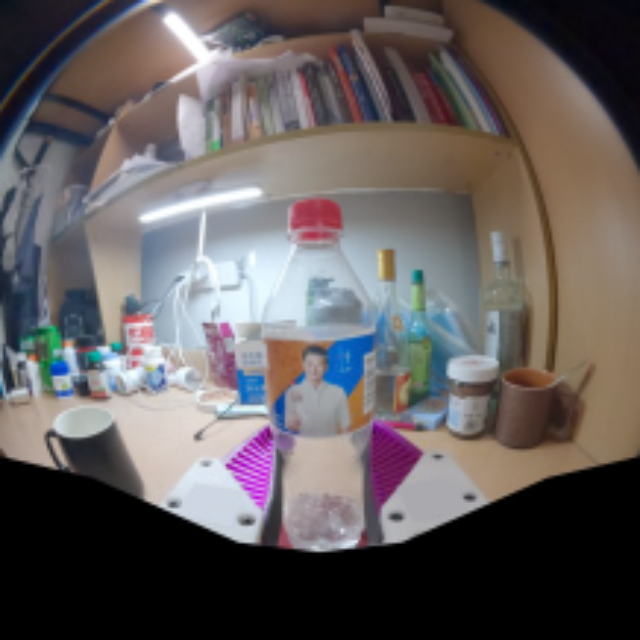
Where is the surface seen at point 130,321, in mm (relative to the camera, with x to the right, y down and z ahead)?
(-547, 5, 591)

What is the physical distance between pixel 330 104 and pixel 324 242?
0.436 meters

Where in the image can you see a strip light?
(198, 206)

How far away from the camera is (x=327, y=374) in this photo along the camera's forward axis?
0.314 ft

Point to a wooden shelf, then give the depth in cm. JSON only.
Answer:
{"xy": [315, 145], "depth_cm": 34.8}

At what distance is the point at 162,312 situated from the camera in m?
0.771

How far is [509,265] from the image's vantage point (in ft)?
1.173

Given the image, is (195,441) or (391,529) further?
(195,441)

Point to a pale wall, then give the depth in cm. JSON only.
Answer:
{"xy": [168, 271], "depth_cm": 77.9}

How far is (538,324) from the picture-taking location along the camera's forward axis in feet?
0.991

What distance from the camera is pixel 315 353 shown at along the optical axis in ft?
0.311

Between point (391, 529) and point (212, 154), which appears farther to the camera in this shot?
point (212, 154)

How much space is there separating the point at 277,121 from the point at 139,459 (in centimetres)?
60.1

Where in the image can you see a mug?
[92,444]

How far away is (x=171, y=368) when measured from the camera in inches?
24.67

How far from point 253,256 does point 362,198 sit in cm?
36.6

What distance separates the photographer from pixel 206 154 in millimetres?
346

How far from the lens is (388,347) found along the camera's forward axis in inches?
15.88

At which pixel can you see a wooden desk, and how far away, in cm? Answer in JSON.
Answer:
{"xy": [165, 444], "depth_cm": 30.0}

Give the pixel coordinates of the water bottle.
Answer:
[321, 359]

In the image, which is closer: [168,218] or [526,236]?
[526,236]

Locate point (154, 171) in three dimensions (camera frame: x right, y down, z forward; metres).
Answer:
(-0.320, -0.285, 0.350)

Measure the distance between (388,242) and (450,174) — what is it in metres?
0.270
